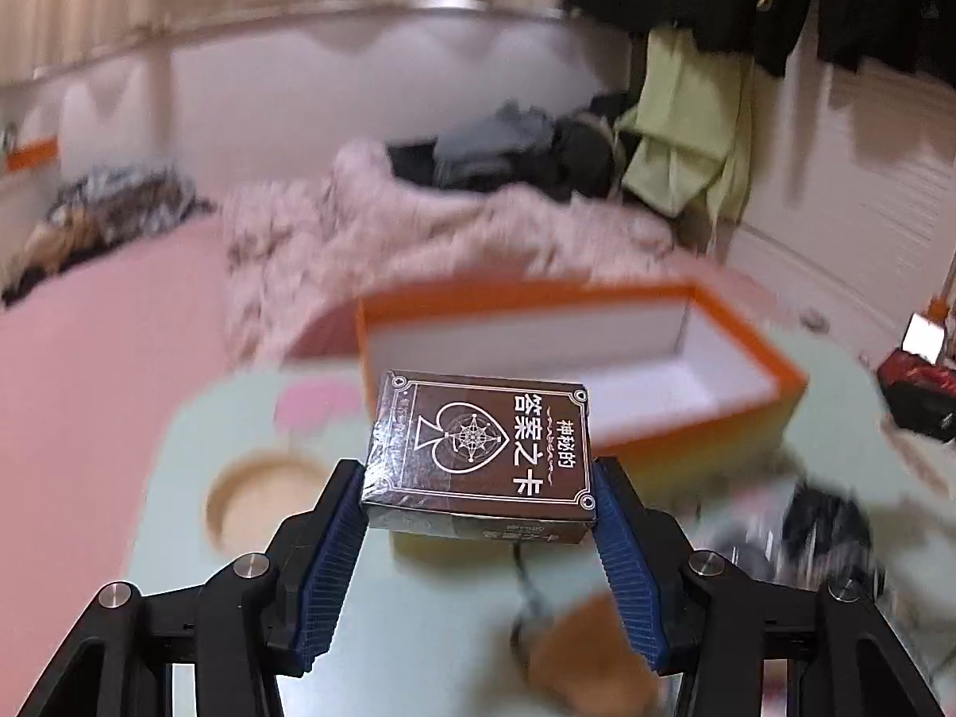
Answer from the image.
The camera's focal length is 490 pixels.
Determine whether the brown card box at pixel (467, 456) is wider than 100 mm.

no

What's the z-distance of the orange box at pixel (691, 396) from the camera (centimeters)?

32.3 cm

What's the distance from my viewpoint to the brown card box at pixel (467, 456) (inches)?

4.4 in

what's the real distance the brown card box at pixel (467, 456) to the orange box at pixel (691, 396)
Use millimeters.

262 mm

